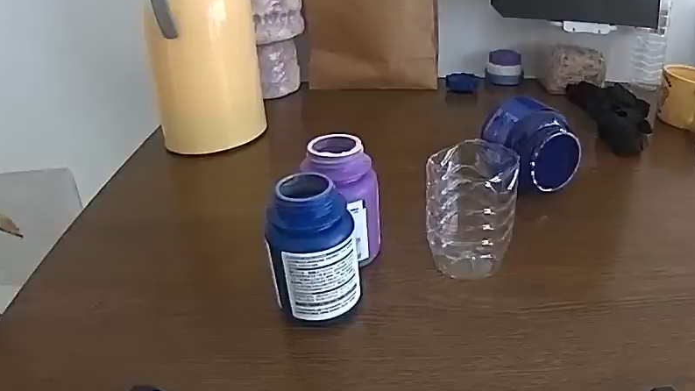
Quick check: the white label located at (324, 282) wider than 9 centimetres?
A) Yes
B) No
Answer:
B
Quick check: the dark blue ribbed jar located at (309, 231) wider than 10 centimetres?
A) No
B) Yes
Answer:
A
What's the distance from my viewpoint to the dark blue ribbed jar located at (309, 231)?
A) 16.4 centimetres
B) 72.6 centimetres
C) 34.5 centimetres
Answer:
C
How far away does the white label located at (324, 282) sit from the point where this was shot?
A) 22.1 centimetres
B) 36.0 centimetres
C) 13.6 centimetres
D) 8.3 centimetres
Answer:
B
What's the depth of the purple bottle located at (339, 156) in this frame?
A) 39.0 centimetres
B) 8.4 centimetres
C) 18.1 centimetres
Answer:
A
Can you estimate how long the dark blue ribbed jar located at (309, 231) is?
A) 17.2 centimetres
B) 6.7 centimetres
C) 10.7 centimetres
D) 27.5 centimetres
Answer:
C
